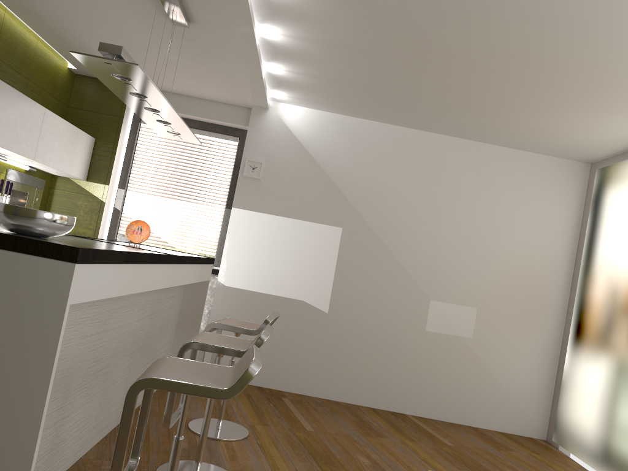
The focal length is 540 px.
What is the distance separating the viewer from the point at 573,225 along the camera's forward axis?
539 cm

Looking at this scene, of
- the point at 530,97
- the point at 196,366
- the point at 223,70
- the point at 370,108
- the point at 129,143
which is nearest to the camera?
the point at 196,366

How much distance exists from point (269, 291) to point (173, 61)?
224cm

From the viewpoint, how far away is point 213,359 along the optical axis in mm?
3962

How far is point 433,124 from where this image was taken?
5.14 m

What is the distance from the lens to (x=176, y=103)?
545cm

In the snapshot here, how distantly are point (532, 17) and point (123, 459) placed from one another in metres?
2.86

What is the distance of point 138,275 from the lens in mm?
2564

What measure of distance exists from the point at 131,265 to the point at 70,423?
878mm

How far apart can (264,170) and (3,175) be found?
225 cm

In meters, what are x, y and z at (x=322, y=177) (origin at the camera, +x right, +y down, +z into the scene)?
(0.09, -0.57, 5.34)

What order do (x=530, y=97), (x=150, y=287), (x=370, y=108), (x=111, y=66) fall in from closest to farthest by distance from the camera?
(x=111, y=66)
(x=150, y=287)
(x=530, y=97)
(x=370, y=108)

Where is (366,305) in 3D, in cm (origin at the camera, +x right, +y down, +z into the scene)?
(51, 68, 529)

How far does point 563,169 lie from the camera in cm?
542

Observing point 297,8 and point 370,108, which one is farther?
point 370,108

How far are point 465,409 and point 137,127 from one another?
4324 mm

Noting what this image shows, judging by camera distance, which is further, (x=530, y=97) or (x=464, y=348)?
(x=464, y=348)

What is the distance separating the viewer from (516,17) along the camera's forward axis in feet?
9.67

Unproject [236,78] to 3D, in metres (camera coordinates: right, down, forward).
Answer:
(-0.66, -1.33, 4.62)

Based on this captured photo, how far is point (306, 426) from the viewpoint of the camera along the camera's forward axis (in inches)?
166

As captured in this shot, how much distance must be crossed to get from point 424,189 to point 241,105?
1.99 m

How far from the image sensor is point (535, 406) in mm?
5280

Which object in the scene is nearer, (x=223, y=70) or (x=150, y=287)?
(x=150, y=287)
